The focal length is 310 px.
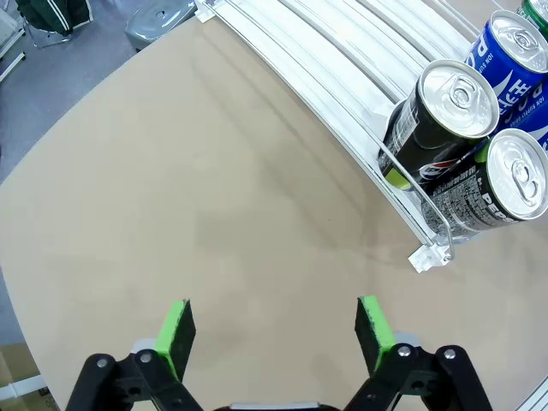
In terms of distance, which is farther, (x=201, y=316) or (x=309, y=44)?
(x=309, y=44)

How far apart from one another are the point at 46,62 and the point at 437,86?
2379mm

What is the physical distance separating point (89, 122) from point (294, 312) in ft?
1.034

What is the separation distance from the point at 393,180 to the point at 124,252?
26.0cm

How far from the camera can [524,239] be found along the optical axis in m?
0.235

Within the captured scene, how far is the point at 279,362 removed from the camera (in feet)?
0.806

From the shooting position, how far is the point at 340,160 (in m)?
0.271

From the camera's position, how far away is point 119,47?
1.457 m

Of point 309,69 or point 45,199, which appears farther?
point 45,199

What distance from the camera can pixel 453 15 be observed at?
0.286 meters

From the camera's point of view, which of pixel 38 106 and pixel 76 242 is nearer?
pixel 76 242

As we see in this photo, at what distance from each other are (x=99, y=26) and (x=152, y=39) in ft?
3.662

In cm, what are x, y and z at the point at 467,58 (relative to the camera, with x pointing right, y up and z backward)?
(14.4, 11.2, -18.0)

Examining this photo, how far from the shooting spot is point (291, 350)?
24.6 centimetres

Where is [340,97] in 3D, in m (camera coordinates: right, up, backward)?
(0.062, 0.105, -0.276)

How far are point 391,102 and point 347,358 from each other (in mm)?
239

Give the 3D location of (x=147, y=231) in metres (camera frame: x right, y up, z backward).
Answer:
(-0.124, -0.024, -0.281)

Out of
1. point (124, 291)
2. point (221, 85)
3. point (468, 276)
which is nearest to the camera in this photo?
point (468, 276)

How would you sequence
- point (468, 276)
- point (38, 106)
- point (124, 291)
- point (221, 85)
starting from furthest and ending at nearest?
1. point (38, 106)
2. point (221, 85)
3. point (124, 291)
4. point (468, 276)

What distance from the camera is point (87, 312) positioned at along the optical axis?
0.895 feet

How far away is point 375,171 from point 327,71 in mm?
114

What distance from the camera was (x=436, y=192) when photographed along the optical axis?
0.207 m

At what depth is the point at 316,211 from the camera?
26.6 centimetres
